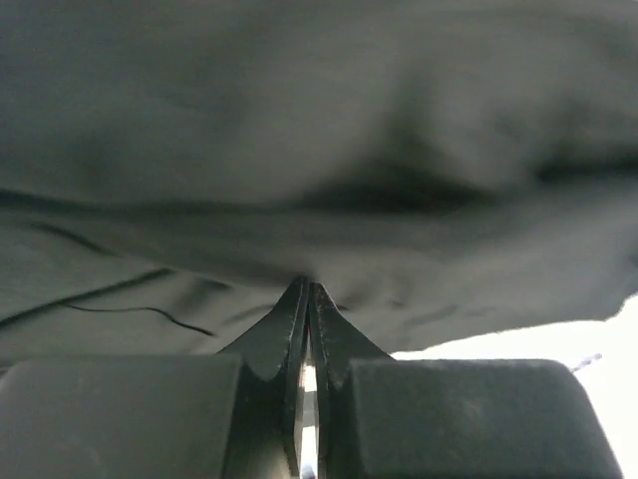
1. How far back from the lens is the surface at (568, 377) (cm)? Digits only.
3.3
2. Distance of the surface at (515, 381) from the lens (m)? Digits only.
0.032
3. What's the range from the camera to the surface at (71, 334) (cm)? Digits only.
17.7
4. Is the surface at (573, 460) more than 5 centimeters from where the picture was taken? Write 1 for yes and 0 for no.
0
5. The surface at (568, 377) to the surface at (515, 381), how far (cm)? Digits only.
0.5
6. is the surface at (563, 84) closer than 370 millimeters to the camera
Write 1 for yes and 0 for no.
1
